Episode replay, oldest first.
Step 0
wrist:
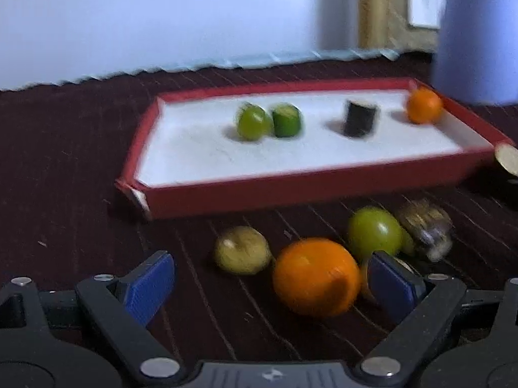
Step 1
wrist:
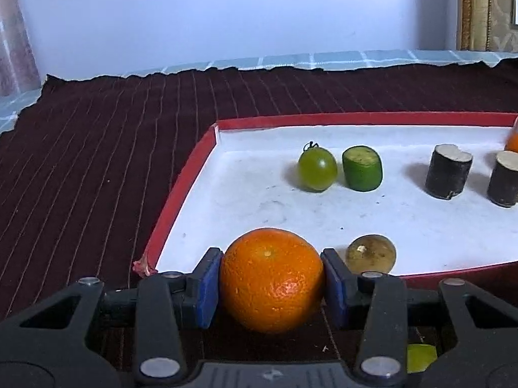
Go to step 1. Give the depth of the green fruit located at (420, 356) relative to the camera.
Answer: About 14.1 cm from the camera.
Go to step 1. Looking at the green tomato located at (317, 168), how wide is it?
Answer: Probably around 3.4 cm.
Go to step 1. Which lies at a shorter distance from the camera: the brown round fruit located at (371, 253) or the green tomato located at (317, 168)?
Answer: The brown round fruit is the nearer one.
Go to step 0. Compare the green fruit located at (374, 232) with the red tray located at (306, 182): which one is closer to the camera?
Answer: That would be the green fruit.
